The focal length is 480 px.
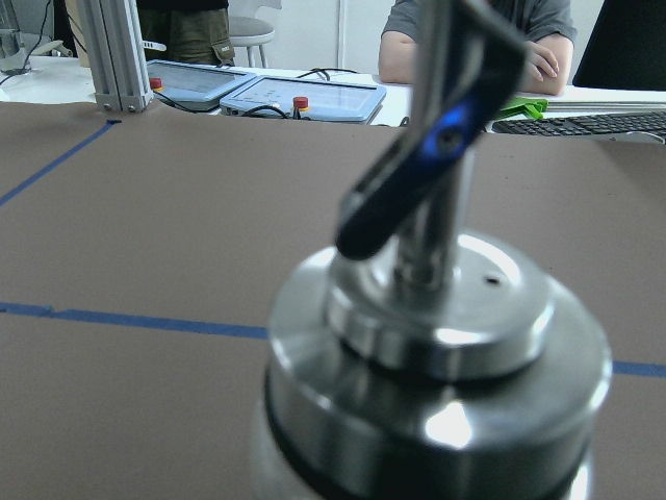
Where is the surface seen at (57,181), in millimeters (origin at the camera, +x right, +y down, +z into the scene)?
(-271, -65, 471)

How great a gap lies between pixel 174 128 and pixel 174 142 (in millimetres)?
48

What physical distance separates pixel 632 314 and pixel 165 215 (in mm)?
374

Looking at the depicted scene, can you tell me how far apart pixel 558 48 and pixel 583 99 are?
0.140 metres

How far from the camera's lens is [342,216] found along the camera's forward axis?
12.9 centimetres

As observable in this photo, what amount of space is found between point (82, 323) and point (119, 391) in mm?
68

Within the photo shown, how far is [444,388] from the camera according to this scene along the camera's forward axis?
0.125 metres

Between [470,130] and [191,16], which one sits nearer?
[470,130]

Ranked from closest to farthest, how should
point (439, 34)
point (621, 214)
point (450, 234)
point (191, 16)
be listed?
point (439, 34) → point (450, 234) → point (621, 214) → point (191, 16)

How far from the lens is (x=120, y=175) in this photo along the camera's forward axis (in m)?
0.487

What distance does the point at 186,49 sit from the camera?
151.6 cm

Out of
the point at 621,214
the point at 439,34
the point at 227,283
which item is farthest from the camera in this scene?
the point at 621,214

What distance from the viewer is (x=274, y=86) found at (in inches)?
40.20

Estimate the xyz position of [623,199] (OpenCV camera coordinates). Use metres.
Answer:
(0.288, -0.049, 0.479)

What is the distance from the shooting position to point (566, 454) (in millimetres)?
133

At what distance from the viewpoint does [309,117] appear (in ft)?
2.868

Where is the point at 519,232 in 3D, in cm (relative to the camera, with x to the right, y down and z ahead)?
(16.2, -1.4, 42.1)

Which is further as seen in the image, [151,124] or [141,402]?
[151,124]

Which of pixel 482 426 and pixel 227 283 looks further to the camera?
pixel 227 283

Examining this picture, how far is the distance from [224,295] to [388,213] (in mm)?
235

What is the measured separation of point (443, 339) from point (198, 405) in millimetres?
181

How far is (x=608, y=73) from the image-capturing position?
67.3 centimetres

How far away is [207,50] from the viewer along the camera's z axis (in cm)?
154.2
